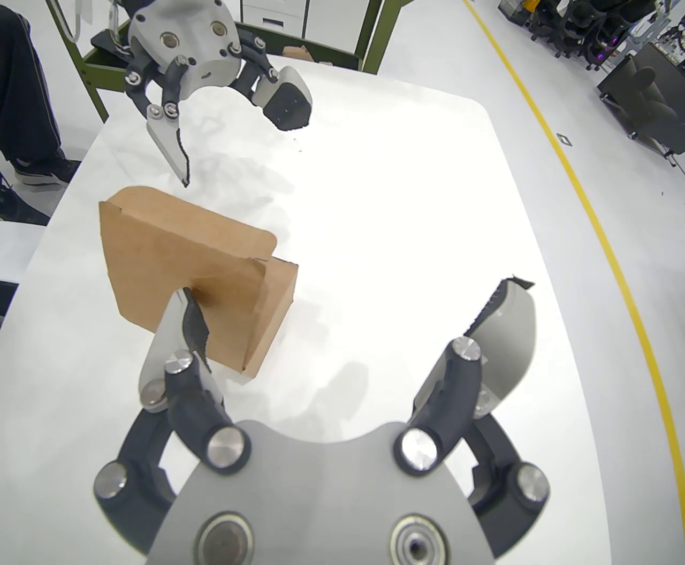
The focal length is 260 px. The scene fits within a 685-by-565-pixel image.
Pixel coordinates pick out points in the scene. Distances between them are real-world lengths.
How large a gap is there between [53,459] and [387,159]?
46.1 cm

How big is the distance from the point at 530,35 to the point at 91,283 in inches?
185.00

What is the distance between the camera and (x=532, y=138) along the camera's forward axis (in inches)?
68.61

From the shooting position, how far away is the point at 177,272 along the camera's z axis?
0.122 metres

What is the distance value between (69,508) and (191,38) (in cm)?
35.3

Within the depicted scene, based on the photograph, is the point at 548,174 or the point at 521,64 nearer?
the point at 548,174

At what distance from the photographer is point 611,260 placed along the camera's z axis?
54.86 inches

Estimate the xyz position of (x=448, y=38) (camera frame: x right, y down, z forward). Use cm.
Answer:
(104.9, -209.3, 216.5)

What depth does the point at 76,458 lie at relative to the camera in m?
0.182

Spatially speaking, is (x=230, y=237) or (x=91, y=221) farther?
(x=91, y=221)

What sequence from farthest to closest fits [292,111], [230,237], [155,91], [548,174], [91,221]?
[548,174], [155,91], [91,221], [292,111], [230,237]

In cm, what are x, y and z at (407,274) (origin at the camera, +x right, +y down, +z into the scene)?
(8.7, 0.2, 29.8)

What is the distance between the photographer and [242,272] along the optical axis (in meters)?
0.116

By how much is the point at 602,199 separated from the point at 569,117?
949 mm

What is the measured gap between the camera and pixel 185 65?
0.172m

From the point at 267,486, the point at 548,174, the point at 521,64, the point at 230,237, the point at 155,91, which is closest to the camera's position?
the point at 267,486

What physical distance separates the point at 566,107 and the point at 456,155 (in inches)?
114.04

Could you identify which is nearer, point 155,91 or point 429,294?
point 429,294

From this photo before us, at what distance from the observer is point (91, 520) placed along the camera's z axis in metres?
0.169

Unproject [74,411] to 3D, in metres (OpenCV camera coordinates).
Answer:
(-0.203, 0.109, 0.194)

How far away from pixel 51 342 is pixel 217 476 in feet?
0.860

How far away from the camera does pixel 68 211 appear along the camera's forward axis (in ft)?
0.846

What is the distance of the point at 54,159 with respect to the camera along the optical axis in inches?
30.69
